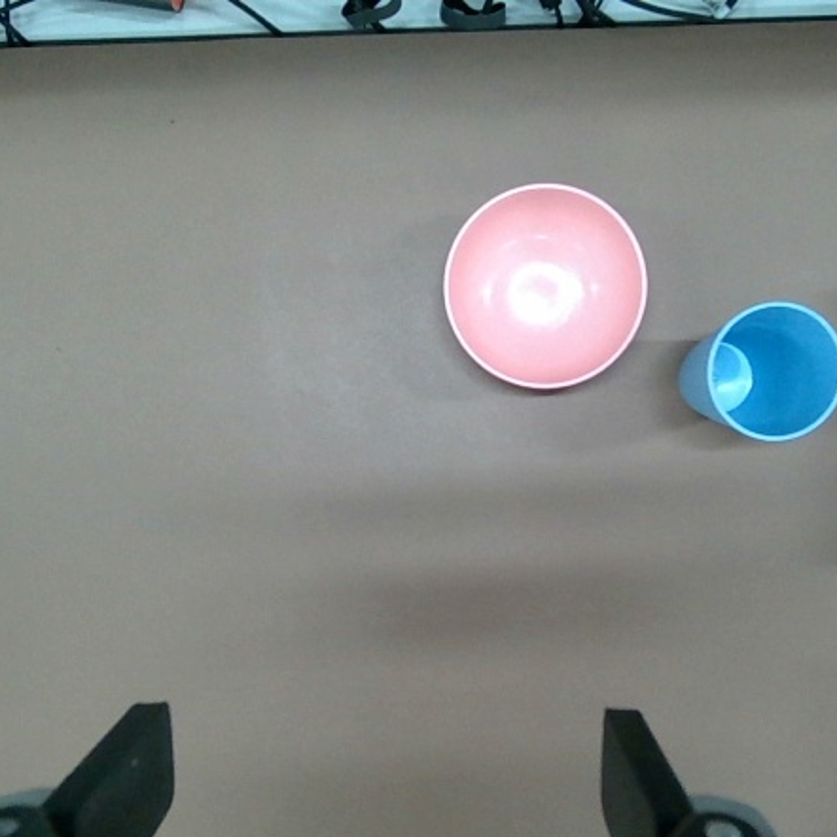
Which way in the onboard image, up or down, gets the tool pointing at the empty blue cup? Return JSON.

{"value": "up"}

Distance of the empty pink bowl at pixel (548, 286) from the gripper fingertips (mm)? A rough figure will do. Return JSON.

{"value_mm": 410}

Whether the empty blue cup is to the gripper's right. Return JSON.

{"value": true}

